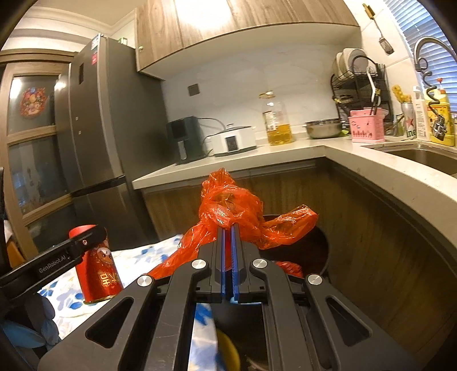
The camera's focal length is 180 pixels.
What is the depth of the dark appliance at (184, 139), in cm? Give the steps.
Actual size ≈ 20.0 cm
Opposite edges: (172, 143), (201, 136)
Size in pixels = √((201 − 172)² + (143 − 136)²) = 30 px
Depth = focal length × actual size ÷ size in pixels = 180 × 20.0 ÷ 30 = 120.0 cm
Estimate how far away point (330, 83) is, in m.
0.983
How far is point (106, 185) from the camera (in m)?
0.808
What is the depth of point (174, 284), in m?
0.069
